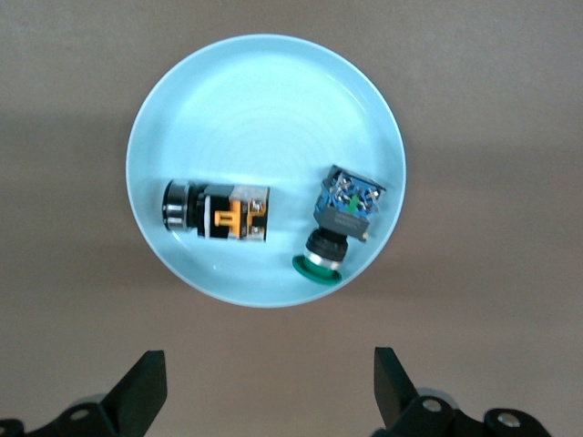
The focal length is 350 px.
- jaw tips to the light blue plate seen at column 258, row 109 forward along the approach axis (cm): 8.2
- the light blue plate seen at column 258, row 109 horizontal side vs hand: left
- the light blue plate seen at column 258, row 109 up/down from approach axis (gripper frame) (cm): up 13.1
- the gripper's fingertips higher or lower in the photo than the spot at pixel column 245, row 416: higher
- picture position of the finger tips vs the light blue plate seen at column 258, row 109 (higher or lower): lower
